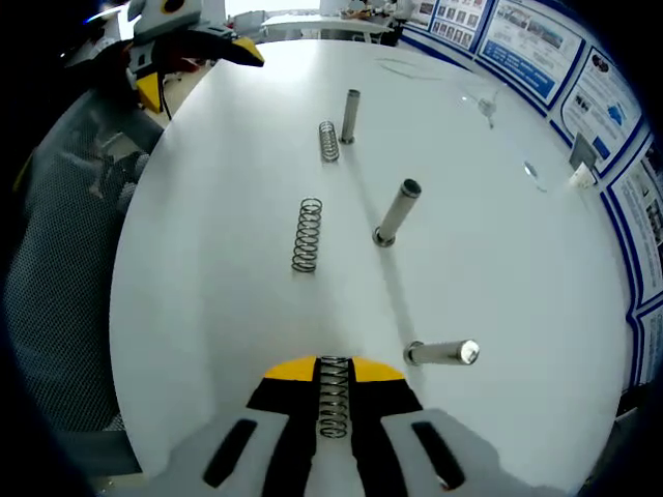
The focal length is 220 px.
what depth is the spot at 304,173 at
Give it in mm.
about 178mm
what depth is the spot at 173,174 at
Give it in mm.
about 169mm
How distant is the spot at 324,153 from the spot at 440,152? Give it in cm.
about 13.9cm
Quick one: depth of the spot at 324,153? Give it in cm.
about 18.4cm
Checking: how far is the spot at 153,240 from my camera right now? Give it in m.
about 0.139m
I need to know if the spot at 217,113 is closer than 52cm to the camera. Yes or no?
yes
